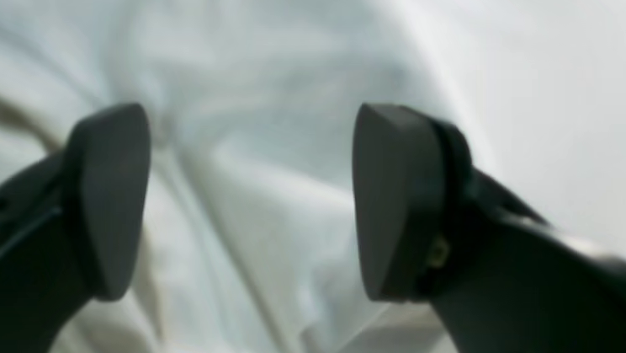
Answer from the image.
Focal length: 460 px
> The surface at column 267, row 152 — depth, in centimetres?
around 22.2 centimetres
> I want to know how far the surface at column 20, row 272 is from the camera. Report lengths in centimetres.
around 6.8 centimetres
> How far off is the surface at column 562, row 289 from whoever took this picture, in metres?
around 0.067 metres
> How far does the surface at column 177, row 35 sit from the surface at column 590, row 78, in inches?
around 9.9 inches
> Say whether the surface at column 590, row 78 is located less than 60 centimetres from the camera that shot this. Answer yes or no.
yes
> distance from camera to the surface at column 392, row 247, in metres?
around 0.088 metres
